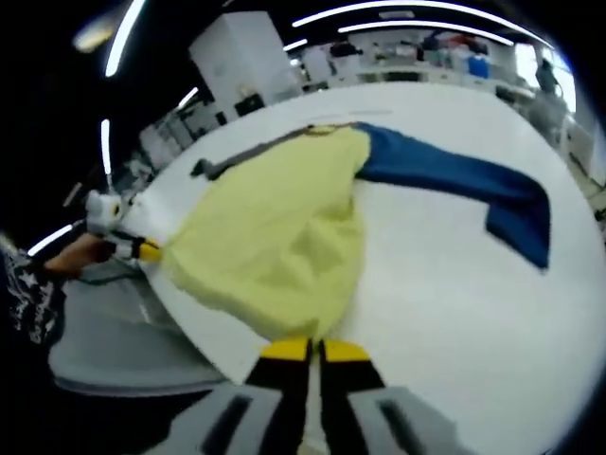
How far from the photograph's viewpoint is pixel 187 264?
0.721ft

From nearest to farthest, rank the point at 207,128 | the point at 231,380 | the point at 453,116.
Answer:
the point at 231,380 < the point at 453,116 < the point at 207,128

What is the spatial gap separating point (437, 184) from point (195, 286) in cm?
29.8

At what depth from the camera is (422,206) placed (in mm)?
177

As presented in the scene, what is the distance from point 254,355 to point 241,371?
1.9 centimetres

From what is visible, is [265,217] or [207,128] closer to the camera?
[265,217]

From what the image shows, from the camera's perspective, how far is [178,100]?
345.0 centimetres

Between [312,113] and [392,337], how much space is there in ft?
2.19

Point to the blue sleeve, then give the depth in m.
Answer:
[464,180], 0.165 m

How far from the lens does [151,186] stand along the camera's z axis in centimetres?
110.5

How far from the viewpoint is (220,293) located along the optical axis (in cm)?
17.5

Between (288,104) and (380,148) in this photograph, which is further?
(288,104)

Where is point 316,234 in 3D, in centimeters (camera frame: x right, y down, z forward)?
(0.5, -1.0, 17.1)

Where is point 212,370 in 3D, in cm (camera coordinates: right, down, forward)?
(-9.7, 12.2, 15.1)

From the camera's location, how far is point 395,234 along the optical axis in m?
0.17

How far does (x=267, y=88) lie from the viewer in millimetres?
2104

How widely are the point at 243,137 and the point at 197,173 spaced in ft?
0.80

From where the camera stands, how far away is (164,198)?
59.0cm
